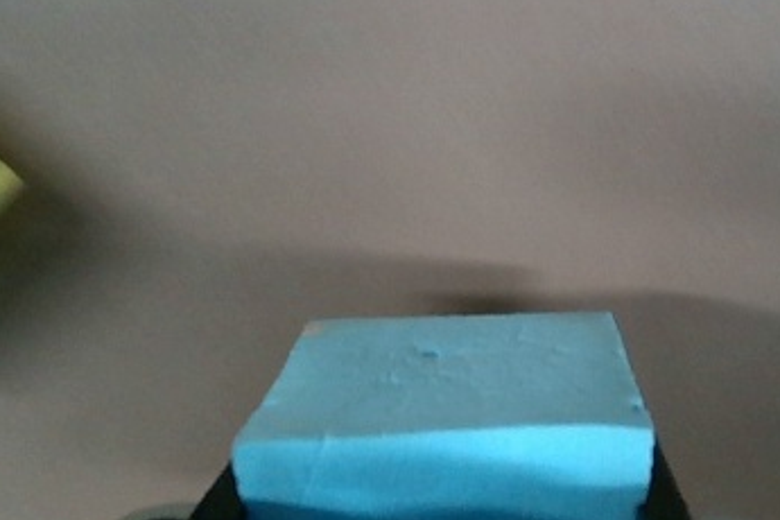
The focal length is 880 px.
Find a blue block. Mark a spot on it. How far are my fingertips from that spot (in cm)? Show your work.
Where the fingertips would meet: at (456, 490), depth: about 16.4 cm
Blue block: at (442, 471), depth: about 12.4 cm
Ahead = object depth - fingertip depth = 12.4 - 16.4 = -4.0 cm
Right of the fingertips: about 0.0 cm
Down from the fingertips: about -1.8 cm
Total distance = sqrt(ahead^2 + right^2 + down^2) = sqrt((-4.0)^2 + 0.0^2 + (-1.8)^2) = 4.4 cm
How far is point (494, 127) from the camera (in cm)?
20.7
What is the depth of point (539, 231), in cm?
21.2
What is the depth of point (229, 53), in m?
0.205
